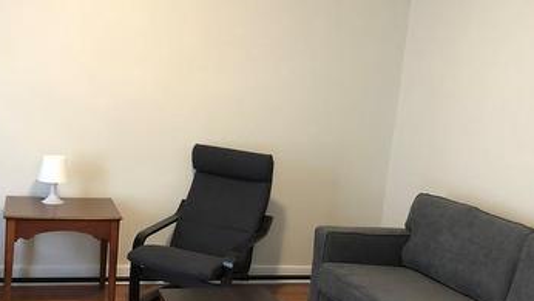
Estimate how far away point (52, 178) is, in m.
3.744
